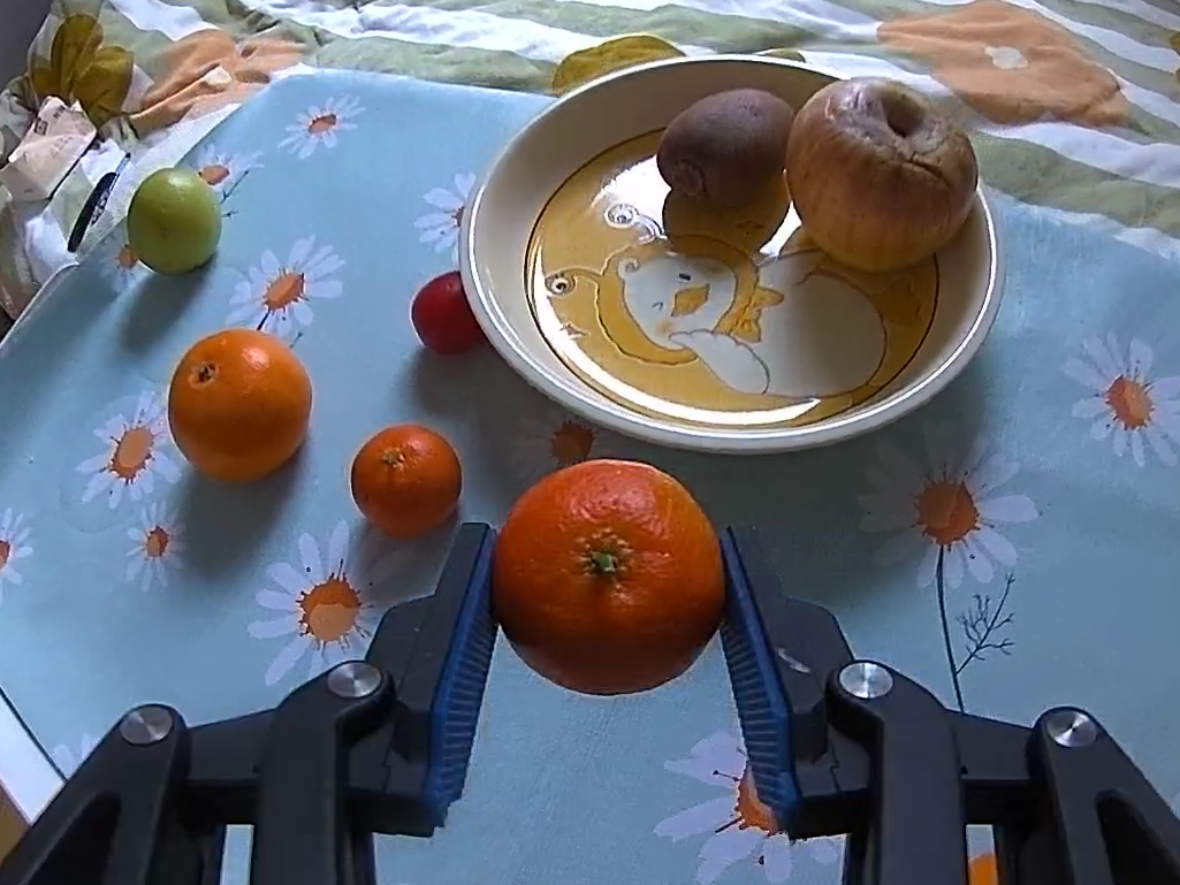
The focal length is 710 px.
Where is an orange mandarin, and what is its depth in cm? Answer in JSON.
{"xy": [609, 584], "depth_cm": 10.0}
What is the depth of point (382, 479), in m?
0.210
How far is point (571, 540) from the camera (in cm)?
10.4
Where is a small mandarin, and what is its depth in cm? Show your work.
Pixel: (406, 481)
Endpoints: (406, 424), (406, 540)
Size in the image = 540 - 424 = 116 px
Physical size ≈ 3.7 cm
Distance = focal length × physical size / size in the image = 710 × 3.7 / 116 = 22.6 cm
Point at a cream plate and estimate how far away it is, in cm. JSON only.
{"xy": [967, 332], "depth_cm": 20.7}
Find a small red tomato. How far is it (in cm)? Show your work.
Pixel: (443, 313)
Endpoints: (428, 280), (459, 355)
Size in the image = √((459 - 428)² + (355 - 280)²) = 81 px
Physical size ≈ 3.0 cm
Distance = focal length × physical size / size in the image = 710 × 3.0 / 81 = 26.3 cm
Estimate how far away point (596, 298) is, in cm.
26.7
